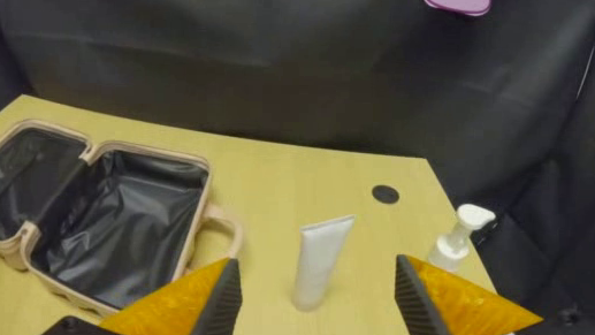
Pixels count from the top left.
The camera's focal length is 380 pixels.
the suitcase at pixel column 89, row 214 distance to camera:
51 centimeters
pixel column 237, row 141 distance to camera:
82 centimeters
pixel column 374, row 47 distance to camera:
70 centimeters
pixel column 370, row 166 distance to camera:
82 centimeters
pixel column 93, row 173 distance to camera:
55 centimeters
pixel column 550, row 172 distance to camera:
90 centimeters
